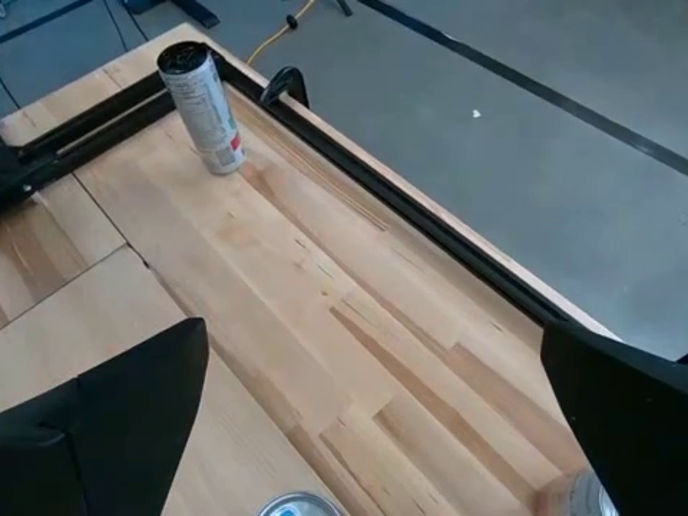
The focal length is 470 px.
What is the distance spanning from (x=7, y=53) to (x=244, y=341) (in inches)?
108.03

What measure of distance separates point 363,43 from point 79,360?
2.103 m

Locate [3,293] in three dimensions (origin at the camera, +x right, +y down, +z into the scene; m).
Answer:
(-0.396, 0.041, 0.533)

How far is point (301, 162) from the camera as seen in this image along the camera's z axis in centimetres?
60.9

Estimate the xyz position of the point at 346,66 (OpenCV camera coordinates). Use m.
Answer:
(0.010, -0.870, 2.103)

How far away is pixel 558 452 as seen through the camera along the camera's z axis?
15.81 inches

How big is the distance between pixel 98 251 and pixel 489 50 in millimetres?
2028

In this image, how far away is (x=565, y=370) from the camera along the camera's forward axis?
3.85 inches

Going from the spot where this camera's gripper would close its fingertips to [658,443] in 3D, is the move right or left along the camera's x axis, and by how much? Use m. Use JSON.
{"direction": "right", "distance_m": 0.040}

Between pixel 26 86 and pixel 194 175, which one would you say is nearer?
pixel 194 175

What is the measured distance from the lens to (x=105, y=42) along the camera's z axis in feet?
7.729

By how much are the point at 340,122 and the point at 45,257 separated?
1.501 m

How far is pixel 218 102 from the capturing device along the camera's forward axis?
524 millimetres

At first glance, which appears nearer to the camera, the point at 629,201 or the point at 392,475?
the point at 392,475

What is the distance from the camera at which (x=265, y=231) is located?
55.3cm

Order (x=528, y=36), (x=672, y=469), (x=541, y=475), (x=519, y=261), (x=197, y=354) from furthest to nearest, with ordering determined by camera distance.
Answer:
(x=528, y=36) > (x=519, y=261) > (x=541, y=475) > (x=197, y=354) > (x=672, y=469)

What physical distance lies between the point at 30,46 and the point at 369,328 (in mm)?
2783

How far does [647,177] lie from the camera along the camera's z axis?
1.636m

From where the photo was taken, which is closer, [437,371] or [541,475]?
[541,475]

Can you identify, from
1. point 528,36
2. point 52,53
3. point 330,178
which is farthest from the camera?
point 52,53

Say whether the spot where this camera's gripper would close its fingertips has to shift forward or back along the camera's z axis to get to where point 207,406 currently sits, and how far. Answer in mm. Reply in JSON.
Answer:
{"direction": "forward", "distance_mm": 294}

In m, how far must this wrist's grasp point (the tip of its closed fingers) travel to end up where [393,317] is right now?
0.377

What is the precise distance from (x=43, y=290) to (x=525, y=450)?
0.539m

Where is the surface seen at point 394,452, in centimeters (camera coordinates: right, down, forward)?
(4.5, 17.3, 41.3)

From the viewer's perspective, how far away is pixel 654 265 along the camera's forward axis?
144.8 centimetres

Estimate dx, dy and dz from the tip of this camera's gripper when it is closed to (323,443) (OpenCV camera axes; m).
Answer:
(-0.029, 0.150, 0.312)

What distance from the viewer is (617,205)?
1583 mm
